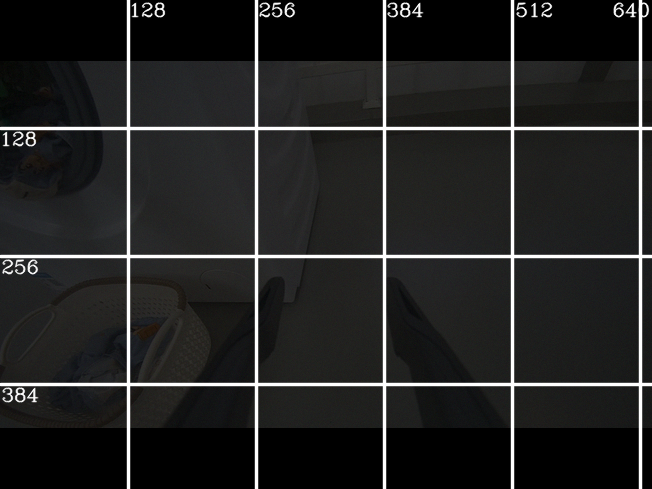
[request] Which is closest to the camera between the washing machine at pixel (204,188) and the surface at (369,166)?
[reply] the washing machine at pixel (204,188)
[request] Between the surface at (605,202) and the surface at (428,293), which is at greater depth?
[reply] the surface at (605,202)
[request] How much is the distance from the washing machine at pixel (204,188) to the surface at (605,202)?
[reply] 83.3 cm
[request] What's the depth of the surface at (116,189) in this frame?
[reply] 32.9 cm
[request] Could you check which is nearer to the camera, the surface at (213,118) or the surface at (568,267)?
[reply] the surface at (213,118)
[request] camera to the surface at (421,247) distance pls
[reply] 54.9 cm
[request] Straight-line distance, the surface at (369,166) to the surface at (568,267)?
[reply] 56.9 cm
